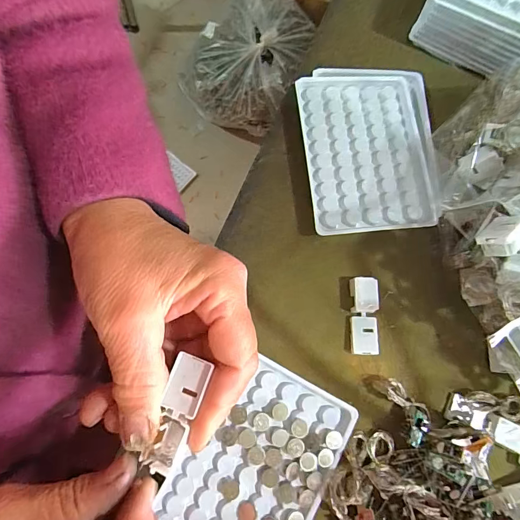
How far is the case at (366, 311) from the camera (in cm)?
27.2
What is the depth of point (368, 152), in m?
0.286
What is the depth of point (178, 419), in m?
0.179
